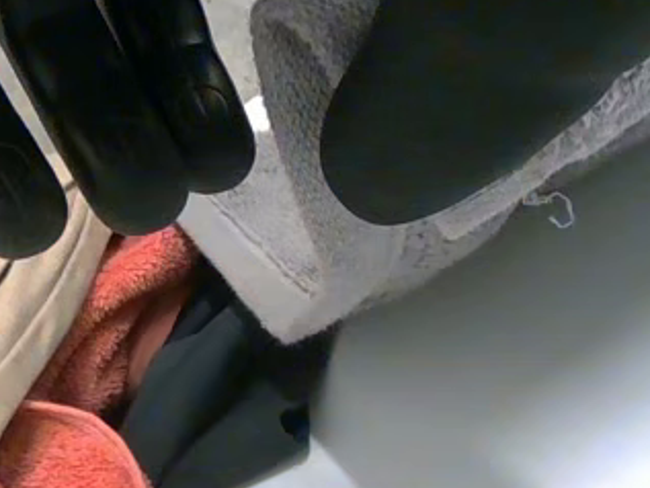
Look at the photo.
Query: i need the depth for the black cloth at x=218, y=409
A) 10.8 inches
B) 6.5 inches
Result: A
Query: distance from camera to the point at x=193, y=361?
A) 5.5 inches
B) 1.4 inches
C) 10.9 inches
D) 2.7 inches
Result: C
Query: How far does the point at x=443, y=343 lie from the point of view of this shot?
A) 5.0 inches
B) 2.4 inches
C) 10.5 inches
D) 21.8 inches
Result: C
